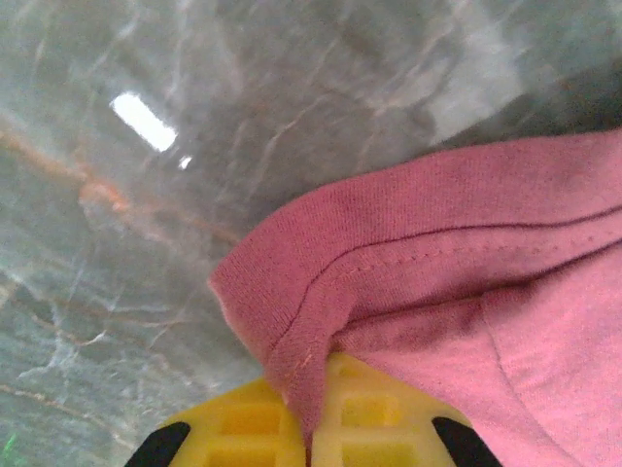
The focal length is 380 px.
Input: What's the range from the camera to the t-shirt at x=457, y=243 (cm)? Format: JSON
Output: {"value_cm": 7.3}
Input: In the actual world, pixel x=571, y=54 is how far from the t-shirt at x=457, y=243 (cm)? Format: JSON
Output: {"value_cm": 3.6}
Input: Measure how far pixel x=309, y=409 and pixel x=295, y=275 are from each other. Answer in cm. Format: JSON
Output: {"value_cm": 2.3}
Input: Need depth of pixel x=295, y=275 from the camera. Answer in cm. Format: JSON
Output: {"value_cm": 7.3}
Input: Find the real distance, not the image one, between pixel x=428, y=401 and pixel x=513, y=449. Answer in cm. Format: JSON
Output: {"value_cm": 6.4}
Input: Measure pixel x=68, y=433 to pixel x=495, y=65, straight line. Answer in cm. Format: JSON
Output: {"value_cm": 14.5}
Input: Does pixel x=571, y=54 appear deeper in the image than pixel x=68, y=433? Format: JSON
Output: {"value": false}
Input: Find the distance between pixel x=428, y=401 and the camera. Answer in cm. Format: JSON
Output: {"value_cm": 6.6}
